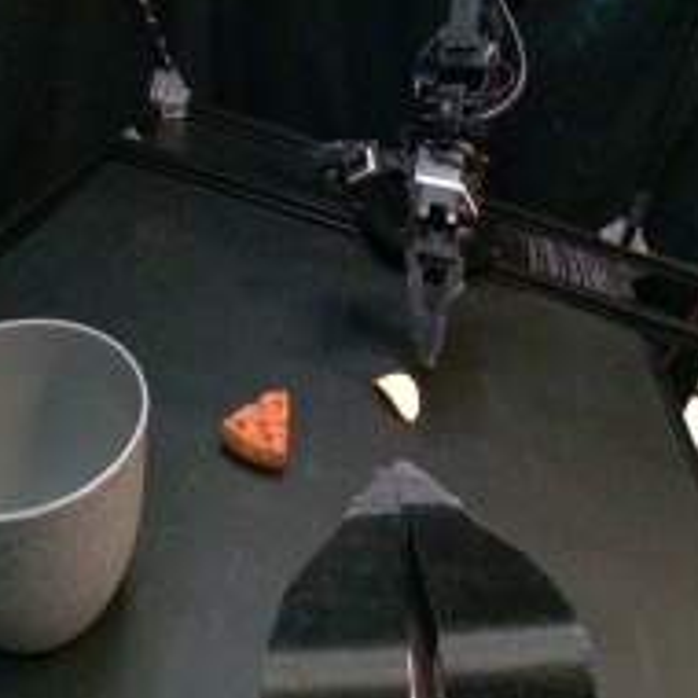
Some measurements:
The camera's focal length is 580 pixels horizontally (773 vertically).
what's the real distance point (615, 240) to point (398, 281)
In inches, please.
15.2 in
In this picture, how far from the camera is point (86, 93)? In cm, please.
67.8 cm
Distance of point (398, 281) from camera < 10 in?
No
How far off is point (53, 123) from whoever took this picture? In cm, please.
62.4 cm
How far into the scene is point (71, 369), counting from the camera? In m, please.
0.322 m
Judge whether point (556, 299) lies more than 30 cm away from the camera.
Yes
